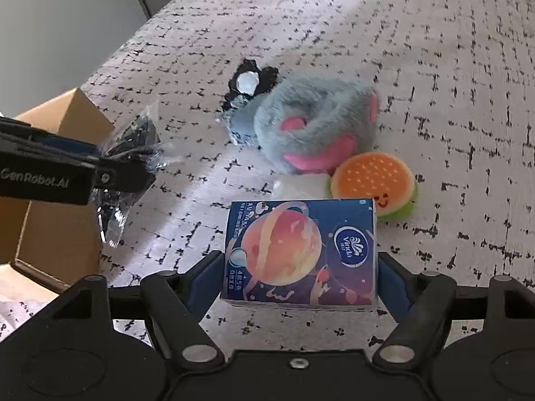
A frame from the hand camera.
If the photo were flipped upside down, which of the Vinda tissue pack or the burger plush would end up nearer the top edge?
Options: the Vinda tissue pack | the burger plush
the Vinda tissue pack
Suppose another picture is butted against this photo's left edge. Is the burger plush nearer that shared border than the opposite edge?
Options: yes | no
no
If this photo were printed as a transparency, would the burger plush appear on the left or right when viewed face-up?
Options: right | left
right
